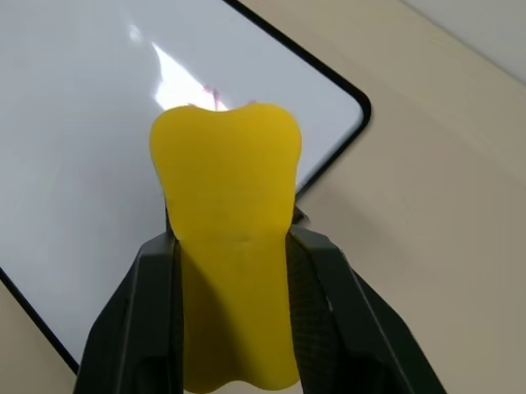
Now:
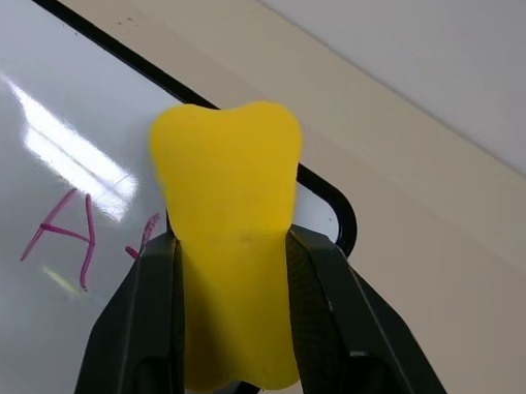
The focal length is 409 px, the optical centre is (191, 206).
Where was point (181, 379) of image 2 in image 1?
on the gripper
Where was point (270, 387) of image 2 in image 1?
on the gripper
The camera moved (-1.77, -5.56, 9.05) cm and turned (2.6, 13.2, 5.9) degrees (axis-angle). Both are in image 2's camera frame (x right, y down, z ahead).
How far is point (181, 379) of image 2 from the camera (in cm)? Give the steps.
In image 1: it moves with the camera, so can't triangulate
Depth ≈ 7.1 cm
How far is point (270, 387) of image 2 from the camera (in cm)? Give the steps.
In image 1: it moves with the camera, so can't triangulate
Depth ≈ 9.1 cm
